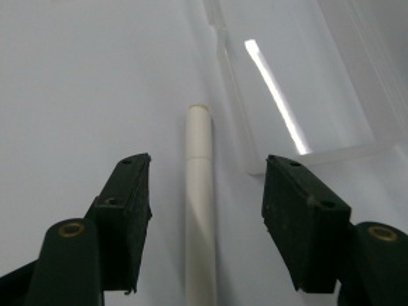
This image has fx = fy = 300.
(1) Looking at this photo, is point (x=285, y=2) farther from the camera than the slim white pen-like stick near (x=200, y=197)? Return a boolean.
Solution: True
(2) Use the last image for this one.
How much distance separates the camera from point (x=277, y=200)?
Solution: 9.3 centimetres
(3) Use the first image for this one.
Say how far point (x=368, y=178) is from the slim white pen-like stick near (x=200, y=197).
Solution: 8.3 centimetres
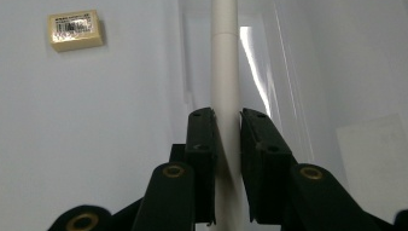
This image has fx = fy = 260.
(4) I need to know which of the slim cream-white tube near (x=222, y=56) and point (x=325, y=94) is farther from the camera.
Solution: Point (x=325, y=94)
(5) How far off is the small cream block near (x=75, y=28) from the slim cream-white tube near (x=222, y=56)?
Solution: 12.2 centimetres
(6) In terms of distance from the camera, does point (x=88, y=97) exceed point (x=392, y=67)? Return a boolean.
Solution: False
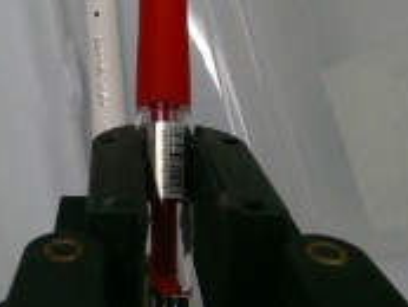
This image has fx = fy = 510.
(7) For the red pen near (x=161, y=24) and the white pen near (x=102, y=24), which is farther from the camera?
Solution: The white pen
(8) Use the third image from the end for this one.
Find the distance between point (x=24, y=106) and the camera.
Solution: 15.8 centimetres
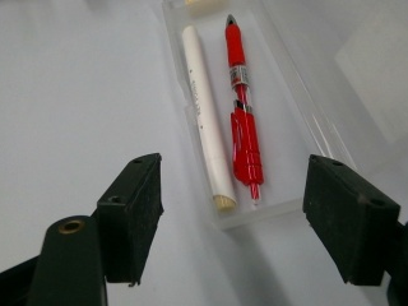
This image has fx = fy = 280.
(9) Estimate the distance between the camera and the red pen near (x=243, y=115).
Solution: 16.9 centimetres
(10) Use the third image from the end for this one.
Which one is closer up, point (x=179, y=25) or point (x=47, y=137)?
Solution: Point (x=47, y=137)
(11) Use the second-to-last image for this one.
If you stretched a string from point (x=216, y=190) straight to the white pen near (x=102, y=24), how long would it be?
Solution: 13.3 centimetres
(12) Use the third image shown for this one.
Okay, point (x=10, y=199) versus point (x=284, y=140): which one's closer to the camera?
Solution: Point (x=10, y=199)
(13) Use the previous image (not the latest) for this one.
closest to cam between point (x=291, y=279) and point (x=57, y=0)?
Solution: Point (x=291, y=279)
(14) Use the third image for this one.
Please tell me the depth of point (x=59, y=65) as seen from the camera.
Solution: 19.7 centimetres
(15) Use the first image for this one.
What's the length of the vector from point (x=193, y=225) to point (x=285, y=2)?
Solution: 14.5 centimetres
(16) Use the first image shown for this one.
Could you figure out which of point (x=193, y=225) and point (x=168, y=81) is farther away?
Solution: Point (x=168, y=81)
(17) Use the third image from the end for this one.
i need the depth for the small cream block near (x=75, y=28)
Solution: 17.4 centimetres
